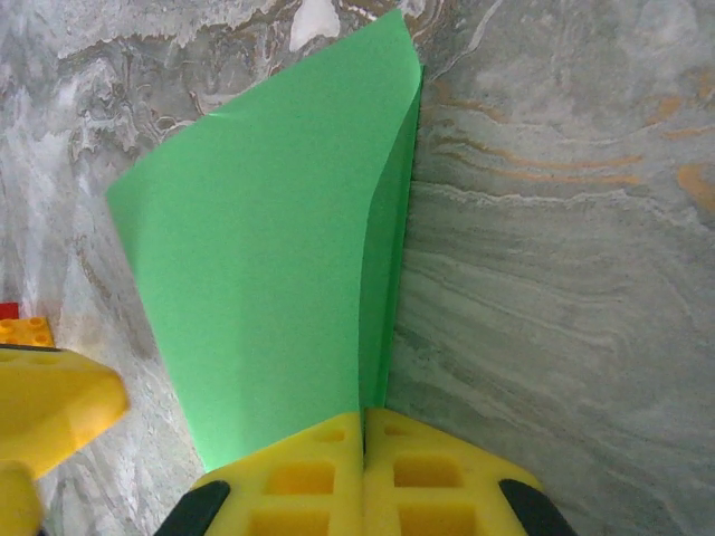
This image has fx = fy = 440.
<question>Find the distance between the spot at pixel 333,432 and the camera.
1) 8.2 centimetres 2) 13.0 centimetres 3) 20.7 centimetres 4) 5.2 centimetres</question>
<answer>1</answer>
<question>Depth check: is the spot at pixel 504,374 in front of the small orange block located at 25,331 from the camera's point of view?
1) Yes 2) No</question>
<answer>1</answer>
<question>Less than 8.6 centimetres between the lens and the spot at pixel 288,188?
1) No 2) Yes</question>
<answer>1</answer>
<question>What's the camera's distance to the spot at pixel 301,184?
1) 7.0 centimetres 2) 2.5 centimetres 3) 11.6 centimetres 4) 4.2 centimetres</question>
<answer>3</answer>
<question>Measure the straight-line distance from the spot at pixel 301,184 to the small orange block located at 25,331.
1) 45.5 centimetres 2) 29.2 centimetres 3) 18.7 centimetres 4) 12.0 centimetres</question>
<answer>2</answer>
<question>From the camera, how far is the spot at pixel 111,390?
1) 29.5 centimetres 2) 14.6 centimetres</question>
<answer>2</answer>
